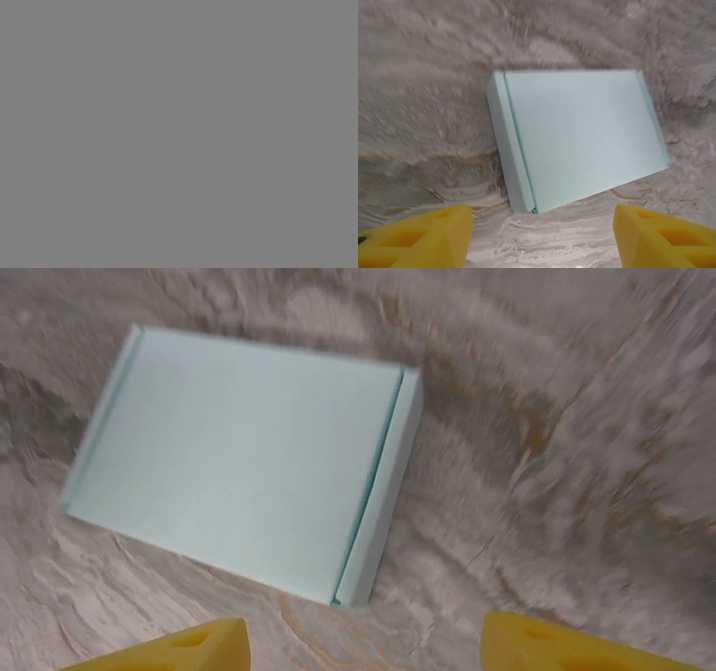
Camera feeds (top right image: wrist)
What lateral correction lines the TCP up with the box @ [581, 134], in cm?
Right: 3.1 centimeters
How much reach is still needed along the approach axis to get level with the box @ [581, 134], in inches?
3.5 inches
